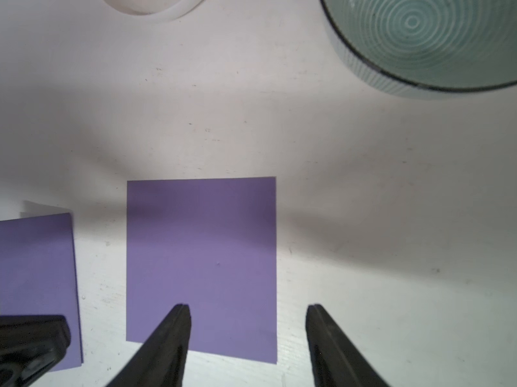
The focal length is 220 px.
Is it the case that the green bowl near (439, 44) is closer to the camera than the surface at (242, 70)?
(1) Yes
(2) No
Answer: 1
What's the distance to the surface at (473, 306) from the camera position?
(1) 13 cm
(2) 23 cm
Answer: 1
Quick one: depth of the surface at (34, 162)?
(1) 18 cm
(2) 26 cm
(3) 9 cm
(4) 13 cm
Answer: 1
What distance is the surface at (86, 303) from the camera at?
(1) 36 cm
(2) 17 cm
Answer: 2
Is the surface at (407, 359) located more distant from the camera compared to the surface at (122, 166)?
(1) Yes
(2) No
Answer: 2
What's the range from the camera to the surface at (185, 257)?
(1) 32 cm
(2) 16 cm
Answer: 2
how far the green bowl near (439, 44) from the surface at (185, 257)
(1) 20 cm
(2) 42 cm
(3) 92 cm
(4) 199 cm
Answer: 1
